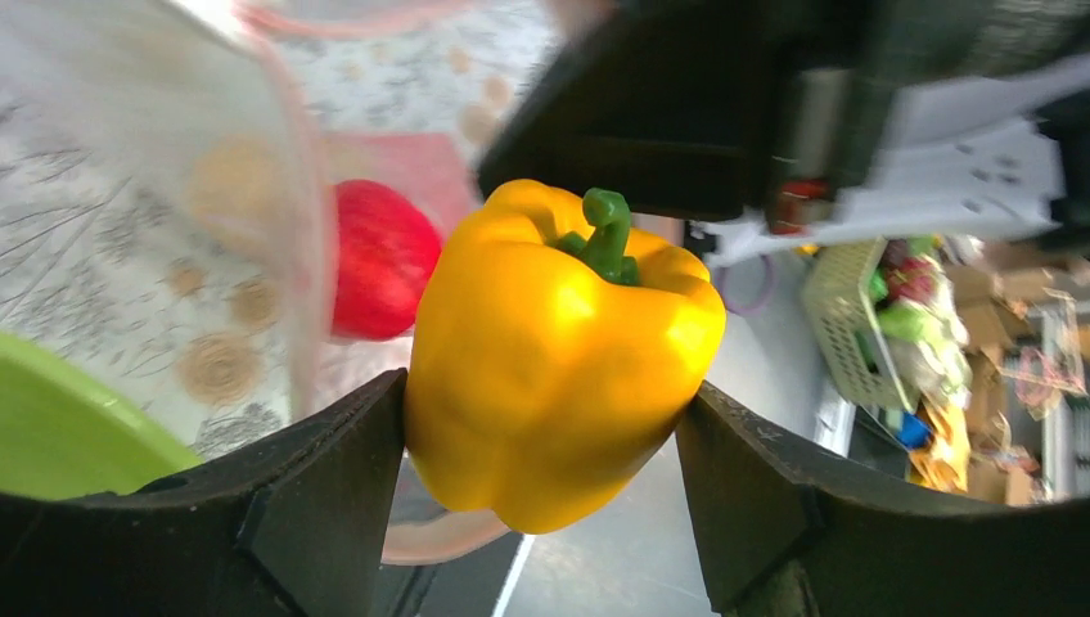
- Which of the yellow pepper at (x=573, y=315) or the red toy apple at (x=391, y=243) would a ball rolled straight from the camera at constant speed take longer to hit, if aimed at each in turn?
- the red toy apple
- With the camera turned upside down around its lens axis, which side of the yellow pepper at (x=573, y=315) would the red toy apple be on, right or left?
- right
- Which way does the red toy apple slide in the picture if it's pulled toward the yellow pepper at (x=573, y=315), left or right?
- right
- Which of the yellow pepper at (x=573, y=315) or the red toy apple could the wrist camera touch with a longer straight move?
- the red toy apple
